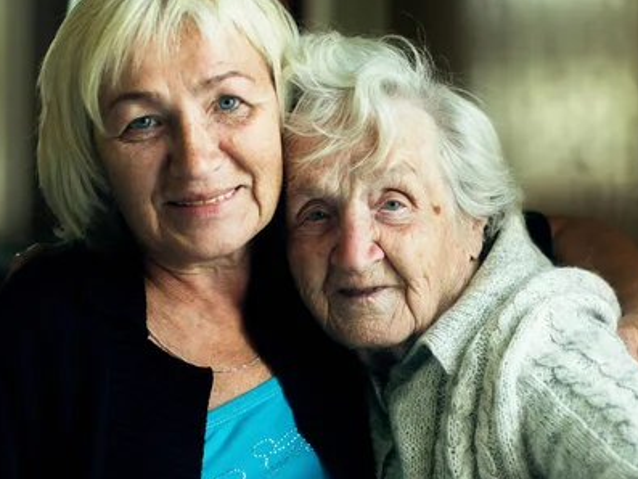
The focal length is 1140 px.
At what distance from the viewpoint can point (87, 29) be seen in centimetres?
145

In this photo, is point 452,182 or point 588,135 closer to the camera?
point 452,182

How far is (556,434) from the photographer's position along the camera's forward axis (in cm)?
118

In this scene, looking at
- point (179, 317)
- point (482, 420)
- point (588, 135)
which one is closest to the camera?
point (482, 420)

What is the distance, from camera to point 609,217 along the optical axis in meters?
2.35

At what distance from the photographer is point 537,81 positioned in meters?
2.75

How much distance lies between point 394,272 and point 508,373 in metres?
0.25

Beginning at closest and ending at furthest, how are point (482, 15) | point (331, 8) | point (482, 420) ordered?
point (482, 420) → point (482, 15) → point (331, 8)

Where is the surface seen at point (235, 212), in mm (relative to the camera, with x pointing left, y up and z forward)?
(109, 35, 1479)

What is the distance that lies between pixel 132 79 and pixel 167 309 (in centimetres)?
32

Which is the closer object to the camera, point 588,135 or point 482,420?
point 482,420

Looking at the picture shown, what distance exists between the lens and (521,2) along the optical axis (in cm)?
284

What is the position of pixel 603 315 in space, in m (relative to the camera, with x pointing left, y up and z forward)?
(-0.34, -0.09, 1.37)

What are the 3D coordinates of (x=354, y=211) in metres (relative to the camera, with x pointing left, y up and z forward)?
(-0.04, 0.04, 1.44)

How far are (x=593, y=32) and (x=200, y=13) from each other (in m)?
1.20

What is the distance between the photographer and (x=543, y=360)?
125 cm

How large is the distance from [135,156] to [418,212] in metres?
0.37

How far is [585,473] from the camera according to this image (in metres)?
1.12

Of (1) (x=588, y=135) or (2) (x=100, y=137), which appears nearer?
(2) (x=100, y=137)

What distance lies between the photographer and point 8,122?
5775 millimetres

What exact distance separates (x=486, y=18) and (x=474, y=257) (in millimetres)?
1698

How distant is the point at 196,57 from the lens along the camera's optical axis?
143 centimetres

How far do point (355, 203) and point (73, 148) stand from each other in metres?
0.40
